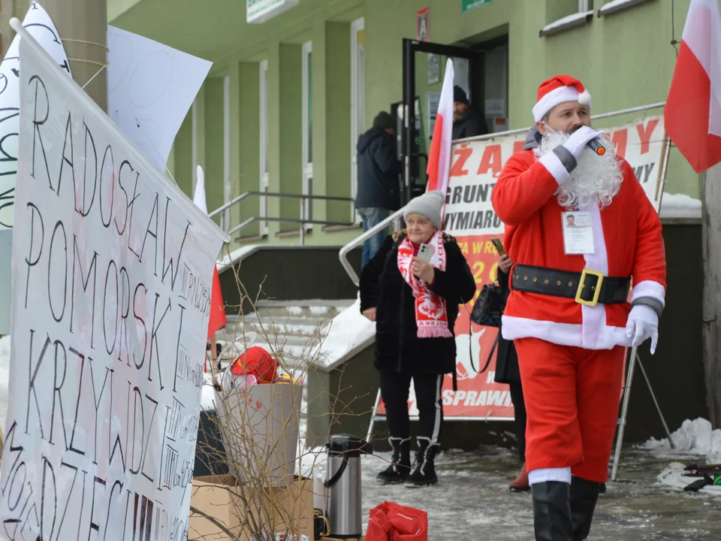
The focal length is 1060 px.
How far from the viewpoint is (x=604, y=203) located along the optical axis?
4.05m

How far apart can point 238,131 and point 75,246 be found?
1737 centimetres

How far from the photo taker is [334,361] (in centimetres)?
733

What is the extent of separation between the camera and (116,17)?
16428mm

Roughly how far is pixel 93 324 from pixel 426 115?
448 inches

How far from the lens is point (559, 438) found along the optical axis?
388cm

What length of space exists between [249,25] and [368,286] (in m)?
11.3

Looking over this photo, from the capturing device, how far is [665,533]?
15.9 feet

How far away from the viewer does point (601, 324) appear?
396 centimetres

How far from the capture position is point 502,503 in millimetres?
5669

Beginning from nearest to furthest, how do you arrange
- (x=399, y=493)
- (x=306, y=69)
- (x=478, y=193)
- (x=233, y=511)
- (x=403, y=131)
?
(x=233, y=511) < (x=399, y=493) < (x=478, y=193) < (x=403, y=131) < (x=306, y=69)

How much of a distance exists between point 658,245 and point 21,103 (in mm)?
2963

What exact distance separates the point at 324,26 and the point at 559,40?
19.5 feet

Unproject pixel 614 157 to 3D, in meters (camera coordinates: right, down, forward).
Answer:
(0.98, -0.44, 4.12)

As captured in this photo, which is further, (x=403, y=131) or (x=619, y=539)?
(x=403, y=131)

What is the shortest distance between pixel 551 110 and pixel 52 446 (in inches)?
117

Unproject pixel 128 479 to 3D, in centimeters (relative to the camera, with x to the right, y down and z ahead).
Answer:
(-44, 40, 203)

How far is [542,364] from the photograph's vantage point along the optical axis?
3954 mm

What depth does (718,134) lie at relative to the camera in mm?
6104

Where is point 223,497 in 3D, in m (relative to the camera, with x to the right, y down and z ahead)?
(-0.50, 0.83, 3.90)

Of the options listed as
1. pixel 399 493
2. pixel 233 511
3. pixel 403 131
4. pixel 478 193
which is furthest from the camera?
pixel 403 131

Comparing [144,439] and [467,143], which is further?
[467,143]

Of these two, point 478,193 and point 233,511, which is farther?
point 478,193
